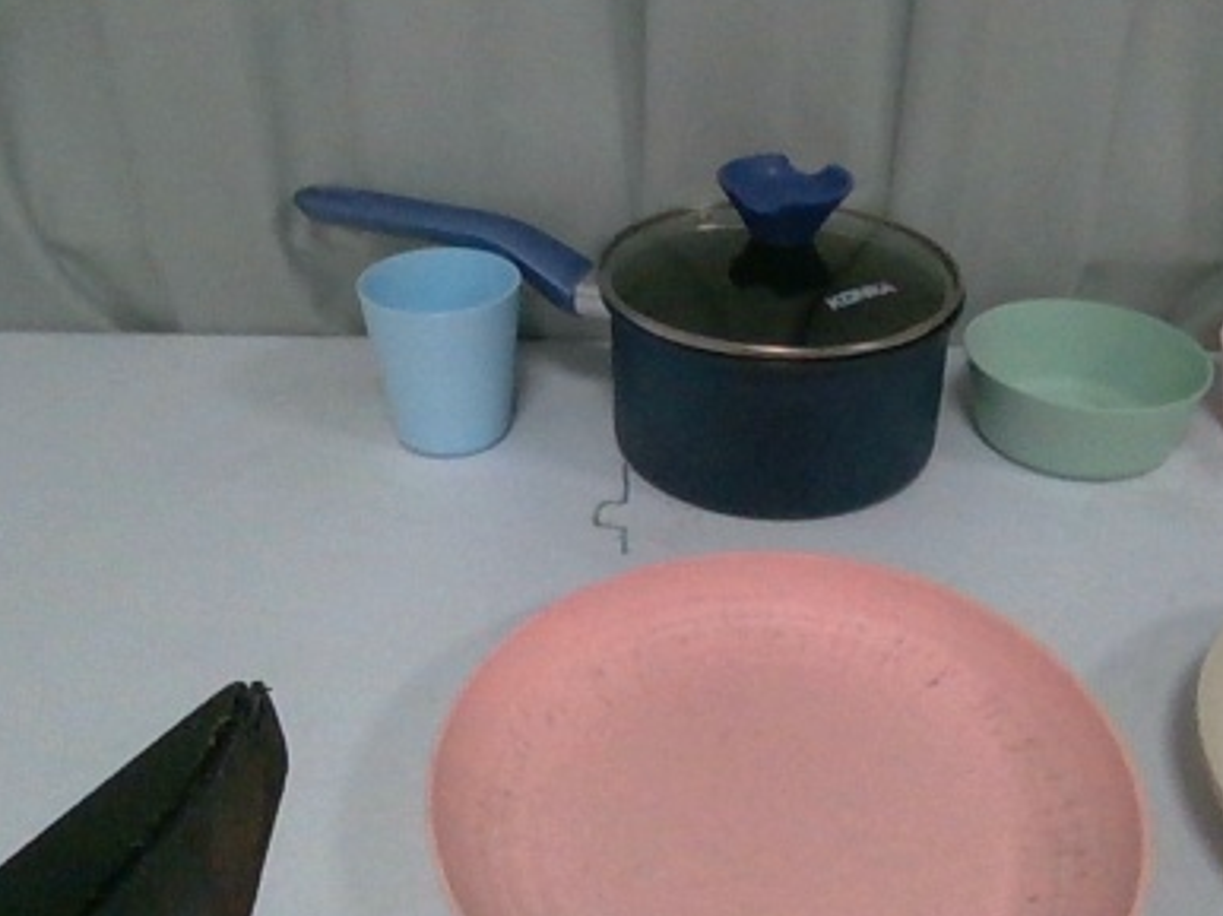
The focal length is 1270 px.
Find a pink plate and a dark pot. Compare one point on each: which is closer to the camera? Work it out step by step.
Pink plate: pixel (790, 825), depth ≈ 43.0 cm
Dark pot: pixel (831, 318), depth ≈ 55.5 cm
Depths: 43.0 < 55.5
Closer: pink plate
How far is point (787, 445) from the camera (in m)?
0.562
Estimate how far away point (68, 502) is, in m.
0.594
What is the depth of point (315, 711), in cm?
48.2
